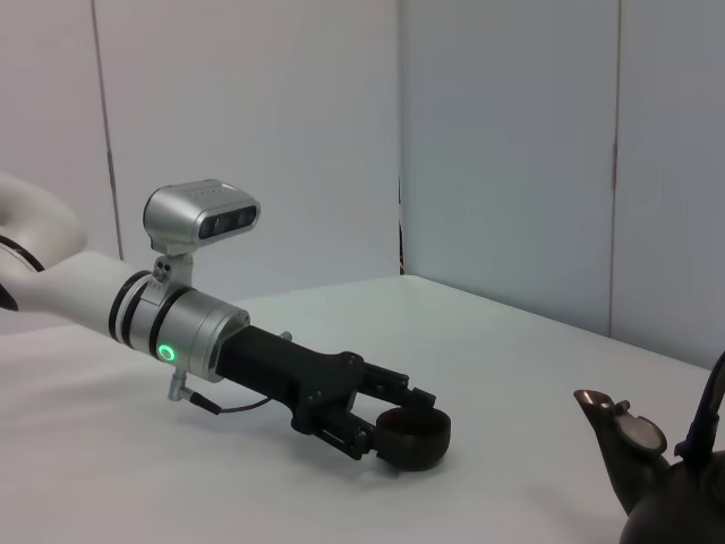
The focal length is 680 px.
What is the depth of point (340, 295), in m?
0.94
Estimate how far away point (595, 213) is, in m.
0.72
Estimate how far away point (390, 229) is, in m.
1.03
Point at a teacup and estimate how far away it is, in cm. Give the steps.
Location: (416, 438)
Opposite edges: (374, 439), (449, 439)
Size in the image = 449 - 374 = 75 px
Real size ≈ 5.0 cm
Depth = focal length · real size / size in the image = 680 · 5.0 / 75 = 45.3 cm
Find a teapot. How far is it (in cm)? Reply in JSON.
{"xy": [680, 511], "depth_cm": 27.2}
